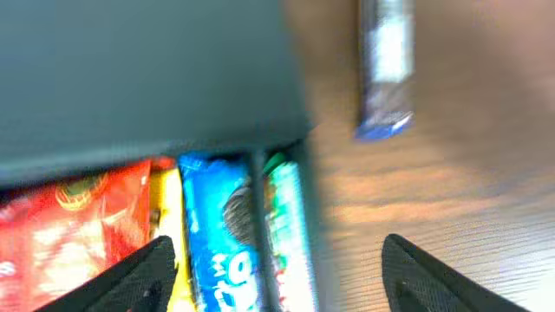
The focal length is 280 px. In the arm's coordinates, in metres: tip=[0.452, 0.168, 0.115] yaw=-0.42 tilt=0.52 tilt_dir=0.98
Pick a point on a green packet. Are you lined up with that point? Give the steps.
Green packet: pixel (286, 220)
Spot straight below the gripper: (262, 221)
Error right in the image ≈ 0.017 m
Error up in the image ≈ 0.000 m
Image right, in the arm's axes = (cos(yaw), sin(yaw)) = (cos(-0.42), sin(-0.42)) = (0.913, -0.408)
Image up, in the arm's axes = (-sin(yaw), cos(yaw)) = (0.408, 0.913)
Move = error right · image right + error up · image up = 0.017 · (0.913, -0.408) + 0.000 · (0.408, 0.913) = (0.016, -0.007) m
New position = tip + move = (0.452, 0.168) + (0.016, -0.007) = (0.468, 0.161) m
Distance to move = √(0.016² + (-0.007)²) = 0.017 m
Lined up (within 0.02 m)? 0.017 < 0.02, so yes
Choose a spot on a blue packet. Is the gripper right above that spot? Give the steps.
Blue packet: pixel (224, 238)
Spot straight below the gripper: (262, 221)
Error right in the image ≈ -0.023 m
Error up in the image ≈ -0.009 m
Image right, in the arm's axes = (cos(yaw), sin(yaw)) = (cos(-0.42), sin(-0.42)) = (0.913, -0.408)
Image up, in the arm's axes = (-sin(yaw), cos(yaw)) = (0.408, 0.913)
Move = error right · image right + error up · image up = -0.023 · (0.913, -0.408) + (-0.009) · (0.408, 0.913) = (-0.025, 0.001) m
New position = tip + move = (0.452, 0.168) + (-0.025, 0.001) = (0.427, 0.169) m
Distance to move = √((-0.025)² + 0.001²) = 0.025 m
Lined up (within 0.02 m)? 0.025 ≥ 0.02, so no
